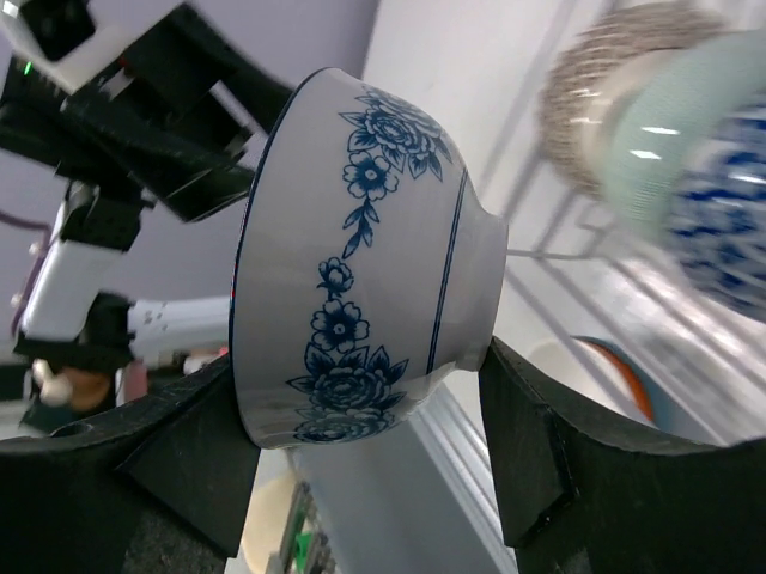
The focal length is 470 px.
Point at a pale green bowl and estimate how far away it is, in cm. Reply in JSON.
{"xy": [711, 78], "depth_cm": 20.0}
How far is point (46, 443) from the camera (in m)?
0.064
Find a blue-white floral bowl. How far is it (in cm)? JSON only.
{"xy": [371, 260], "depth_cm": 10.0}
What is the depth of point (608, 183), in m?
0.246
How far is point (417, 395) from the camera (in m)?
0.120
